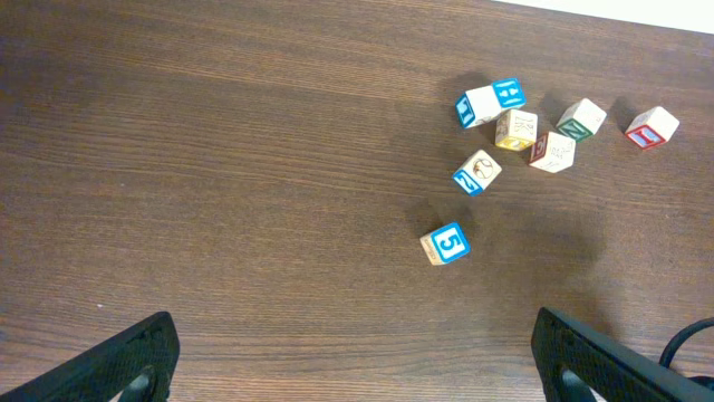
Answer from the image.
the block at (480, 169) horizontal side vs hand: right
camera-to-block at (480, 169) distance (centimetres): 35.4
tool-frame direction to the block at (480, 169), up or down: down
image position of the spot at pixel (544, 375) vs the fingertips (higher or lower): lower
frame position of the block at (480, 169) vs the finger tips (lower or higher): higher
